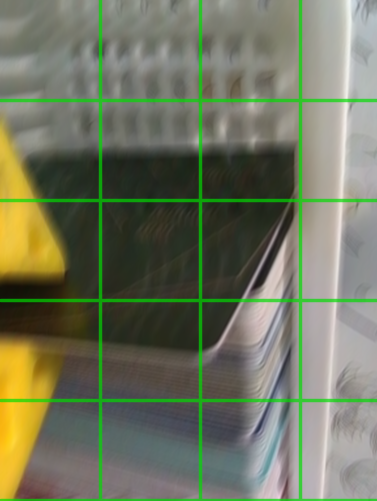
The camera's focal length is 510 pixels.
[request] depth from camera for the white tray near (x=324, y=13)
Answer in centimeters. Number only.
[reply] 8.0
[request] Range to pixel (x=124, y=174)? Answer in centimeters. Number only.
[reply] 12.2
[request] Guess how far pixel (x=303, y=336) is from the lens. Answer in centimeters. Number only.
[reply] 10.3
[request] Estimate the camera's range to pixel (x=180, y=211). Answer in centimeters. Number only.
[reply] 10.0
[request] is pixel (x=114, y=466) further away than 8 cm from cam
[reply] Yes
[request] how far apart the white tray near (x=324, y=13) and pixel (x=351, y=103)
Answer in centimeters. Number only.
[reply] 3.9
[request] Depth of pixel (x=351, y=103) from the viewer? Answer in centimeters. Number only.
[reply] 11.5
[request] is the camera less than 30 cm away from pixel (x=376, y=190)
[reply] Yes
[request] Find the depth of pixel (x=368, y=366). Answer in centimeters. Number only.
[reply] 13.8
